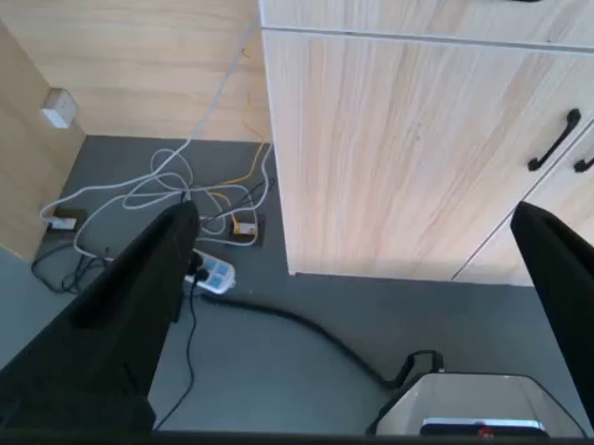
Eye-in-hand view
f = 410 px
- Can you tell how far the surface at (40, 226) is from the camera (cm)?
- 115.3 cm
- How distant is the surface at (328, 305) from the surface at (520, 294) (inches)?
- 20.6 in
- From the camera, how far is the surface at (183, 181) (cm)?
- 123.4 cm
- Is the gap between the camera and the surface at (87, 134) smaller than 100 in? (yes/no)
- yes
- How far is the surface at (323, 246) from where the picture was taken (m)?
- 0.903 m
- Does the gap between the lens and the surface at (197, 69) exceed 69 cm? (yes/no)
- yes
